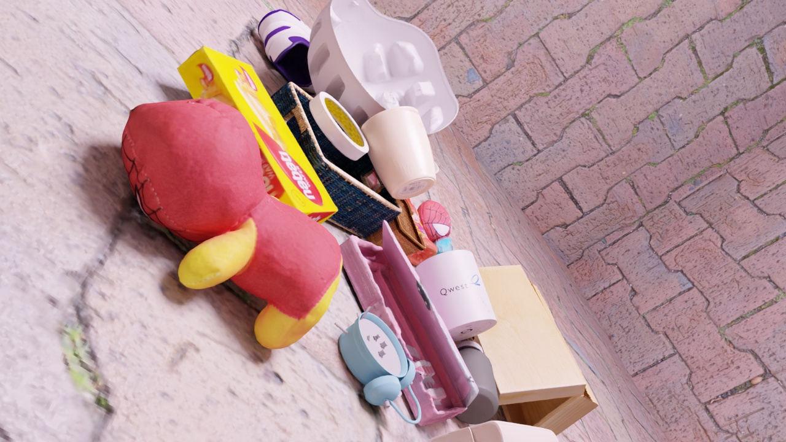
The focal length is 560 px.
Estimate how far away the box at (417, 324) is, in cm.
65.9
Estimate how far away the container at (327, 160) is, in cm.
73.7
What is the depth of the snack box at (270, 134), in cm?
58.8
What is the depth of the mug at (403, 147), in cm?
76.9
